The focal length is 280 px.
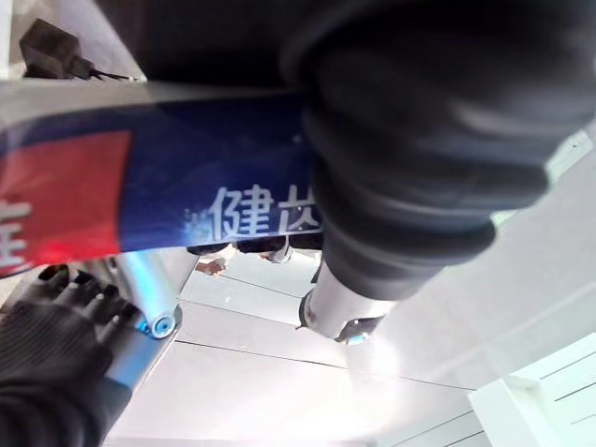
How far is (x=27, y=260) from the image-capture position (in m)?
0.08

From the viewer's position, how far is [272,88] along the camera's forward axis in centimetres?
6.5

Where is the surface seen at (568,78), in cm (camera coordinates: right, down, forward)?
(4.8, -2.6, 5.0)

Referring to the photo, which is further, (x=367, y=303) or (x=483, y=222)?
(x=367, y=303)

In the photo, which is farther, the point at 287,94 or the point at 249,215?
the point at 249,215

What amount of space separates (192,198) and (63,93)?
0.04 m

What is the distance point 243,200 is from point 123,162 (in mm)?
34

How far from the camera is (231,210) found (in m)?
0.10

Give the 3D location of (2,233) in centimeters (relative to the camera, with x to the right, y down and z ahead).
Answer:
(-7.4, 0.3, 7.2)

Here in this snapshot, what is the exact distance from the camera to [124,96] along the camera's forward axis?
0.205 ft

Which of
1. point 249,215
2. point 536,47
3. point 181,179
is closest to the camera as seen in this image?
point 536,47

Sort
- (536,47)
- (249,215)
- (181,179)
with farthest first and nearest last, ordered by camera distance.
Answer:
(249,215)
(181,179)
(536,47)

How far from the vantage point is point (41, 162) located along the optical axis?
63 millimetres

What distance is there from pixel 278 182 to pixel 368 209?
0.113 ft

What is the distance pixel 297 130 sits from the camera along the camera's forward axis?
0.230ft

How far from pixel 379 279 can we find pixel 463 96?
5.8 cm

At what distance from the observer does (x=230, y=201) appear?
9.2 cm

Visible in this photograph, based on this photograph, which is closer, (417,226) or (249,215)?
(417,226)

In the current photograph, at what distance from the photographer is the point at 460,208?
2.38 inches

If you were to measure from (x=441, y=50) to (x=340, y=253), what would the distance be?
0.06 m

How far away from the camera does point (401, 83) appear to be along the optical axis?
50 mm

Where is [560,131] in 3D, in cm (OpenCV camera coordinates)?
(5.3, -1.9, 5.7)

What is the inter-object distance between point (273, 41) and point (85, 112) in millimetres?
43
